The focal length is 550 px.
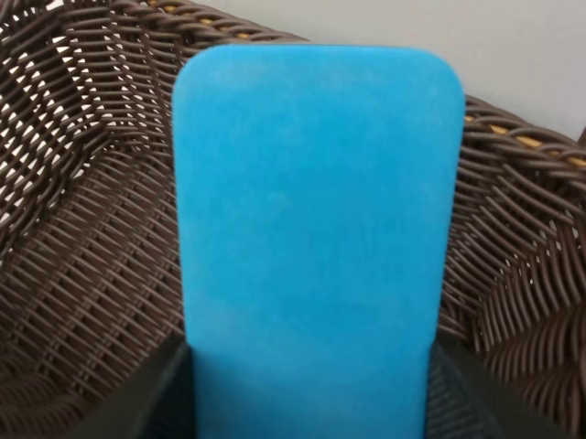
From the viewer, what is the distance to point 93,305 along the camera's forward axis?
0.902 ft

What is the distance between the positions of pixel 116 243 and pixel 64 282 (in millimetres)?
31

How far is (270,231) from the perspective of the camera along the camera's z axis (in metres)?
0.10

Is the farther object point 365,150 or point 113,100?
point 113,100

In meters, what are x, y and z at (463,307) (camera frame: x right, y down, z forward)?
(0.083, 0.041, 0.268)

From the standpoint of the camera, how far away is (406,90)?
92 mm

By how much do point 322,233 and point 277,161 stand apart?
0.051 ft

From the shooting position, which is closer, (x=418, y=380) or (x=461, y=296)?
(x=418, y=380)

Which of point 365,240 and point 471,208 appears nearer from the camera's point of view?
point 365,240

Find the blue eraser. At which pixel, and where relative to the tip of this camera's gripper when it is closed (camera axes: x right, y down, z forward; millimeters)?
[317, 228], offset (0, -30, -20)

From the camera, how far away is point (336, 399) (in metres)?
0.11

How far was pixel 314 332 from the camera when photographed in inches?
4.16

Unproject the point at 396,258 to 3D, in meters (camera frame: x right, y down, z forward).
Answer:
(0.019, 0.007, 0.101)

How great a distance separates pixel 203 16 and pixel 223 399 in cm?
17.3

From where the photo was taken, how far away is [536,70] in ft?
0.81

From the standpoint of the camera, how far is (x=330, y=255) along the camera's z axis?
0.331ft

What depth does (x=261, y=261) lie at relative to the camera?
0.10 meters
